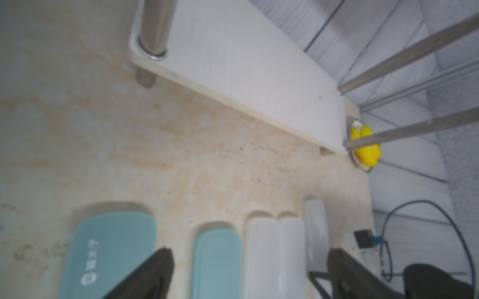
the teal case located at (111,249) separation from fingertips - 6.5 inches
